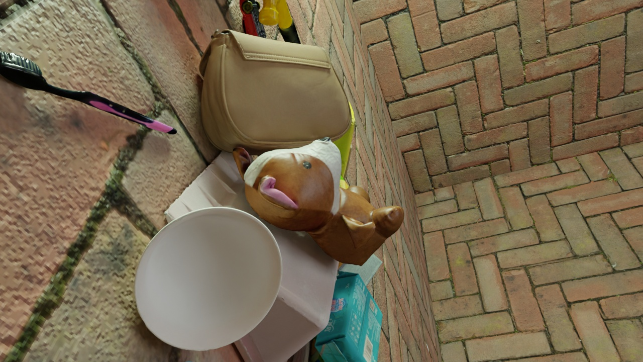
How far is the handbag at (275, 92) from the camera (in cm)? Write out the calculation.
Endpoints: (200, 104), (349, 104)
True size ≈ 19.1 cm
Size in pixels = 349 - 200 = 149 px
Focal length ≈ 460 px
Distance from the camera = focal length · true size / size in pixels = 460 · 19.1 / 149 = 59.0 cm
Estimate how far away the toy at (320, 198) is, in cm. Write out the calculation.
Endpoints: (239, 147), (361, 265)
True size ≈ 19.2 cm
Size in pixels = √((361 - 239)² + (265 - 147)²) = 170 px
Distance from the camera = focal length · true size / size in pixels = 460 · 19.2 / 170 = 52.0 cm
